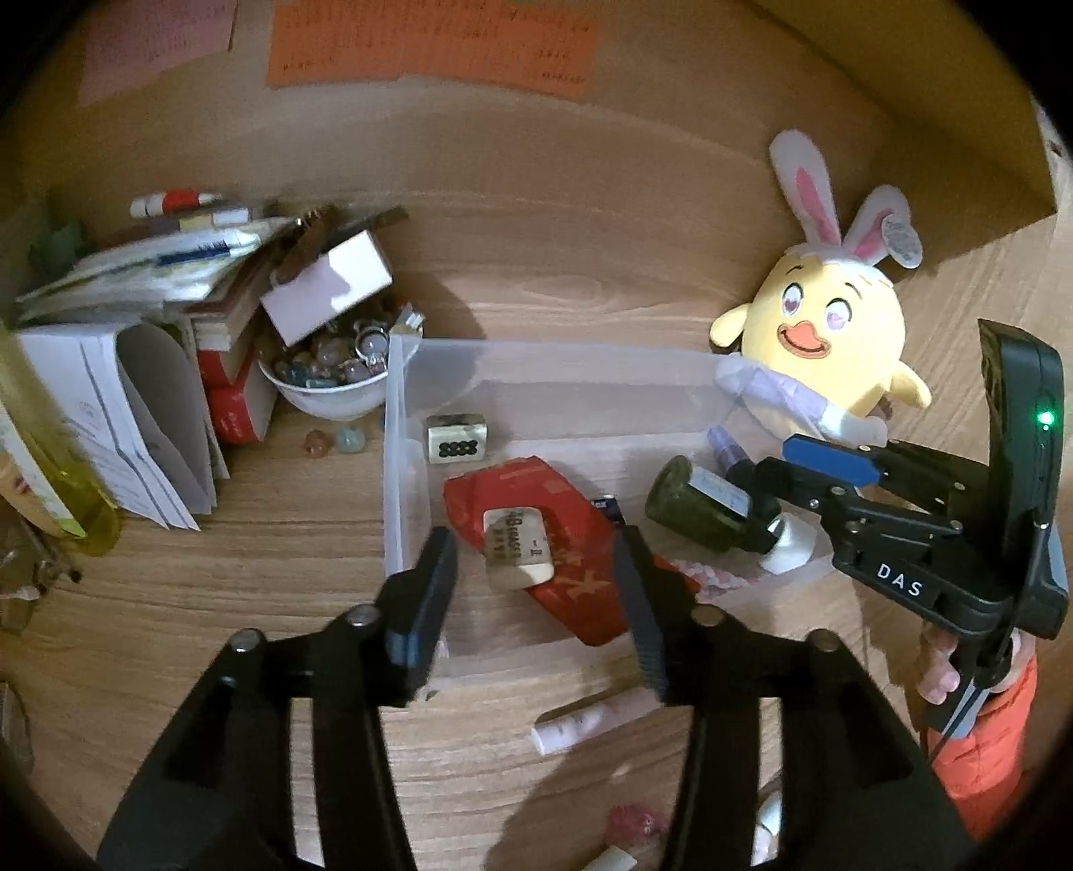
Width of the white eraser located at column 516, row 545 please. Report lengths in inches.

1.0

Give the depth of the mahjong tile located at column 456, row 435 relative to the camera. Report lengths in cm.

23.0

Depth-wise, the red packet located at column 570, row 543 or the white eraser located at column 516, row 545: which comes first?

white eraser

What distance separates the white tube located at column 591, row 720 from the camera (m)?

0.146

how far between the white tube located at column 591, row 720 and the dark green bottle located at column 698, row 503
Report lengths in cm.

12.4

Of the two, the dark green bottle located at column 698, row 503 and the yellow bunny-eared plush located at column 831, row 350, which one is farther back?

yellow bunny-eared plush

